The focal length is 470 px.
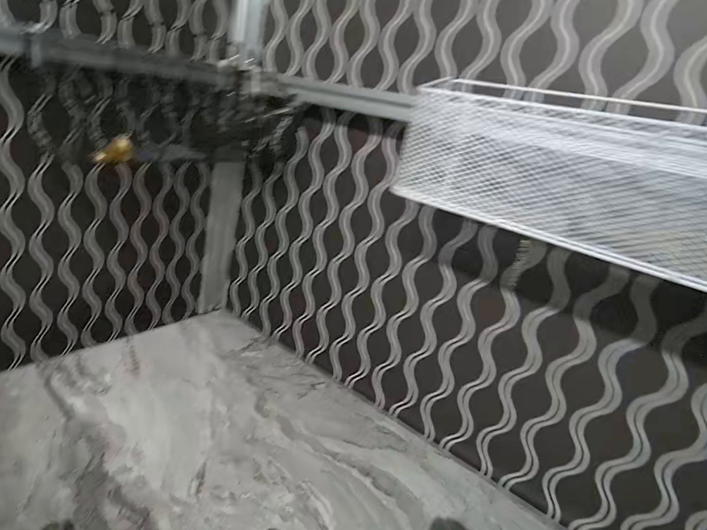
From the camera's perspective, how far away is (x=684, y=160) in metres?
0.433

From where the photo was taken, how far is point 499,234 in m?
0.643

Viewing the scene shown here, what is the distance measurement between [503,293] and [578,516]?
10.21 inches

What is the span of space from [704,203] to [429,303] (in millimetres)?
330

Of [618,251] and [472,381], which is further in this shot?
[472,381]

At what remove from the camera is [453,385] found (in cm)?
69.2

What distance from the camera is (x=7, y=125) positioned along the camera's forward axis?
1.679 ft

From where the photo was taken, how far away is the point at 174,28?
67.7cm

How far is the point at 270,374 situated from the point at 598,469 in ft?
1.373

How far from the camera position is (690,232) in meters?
0.430

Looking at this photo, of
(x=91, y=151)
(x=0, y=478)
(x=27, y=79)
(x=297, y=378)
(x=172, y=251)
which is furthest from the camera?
(x=172, y=251)

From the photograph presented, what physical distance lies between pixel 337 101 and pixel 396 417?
44.8cm

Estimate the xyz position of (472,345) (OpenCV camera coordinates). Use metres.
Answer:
(0.148, 0.102, 0.673)

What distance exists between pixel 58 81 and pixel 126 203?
19.7cm

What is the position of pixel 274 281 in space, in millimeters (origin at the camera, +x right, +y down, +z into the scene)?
(-150, 28, 849)

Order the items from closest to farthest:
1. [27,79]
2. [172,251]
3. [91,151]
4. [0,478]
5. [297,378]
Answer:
1. [0,478]
2. [27,79]
3. [91,151]
4. [297,378]
5. [172,251]

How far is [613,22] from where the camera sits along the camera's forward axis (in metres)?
0.561

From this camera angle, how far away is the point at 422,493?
57.6 centimetres

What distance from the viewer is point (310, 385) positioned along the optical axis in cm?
71.4

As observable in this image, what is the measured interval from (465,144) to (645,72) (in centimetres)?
19.2

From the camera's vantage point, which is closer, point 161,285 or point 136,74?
point 136,74

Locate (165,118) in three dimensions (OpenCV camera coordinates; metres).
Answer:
(-0.298, -0.217, 0.706)

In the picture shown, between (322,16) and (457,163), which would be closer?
(457,163)
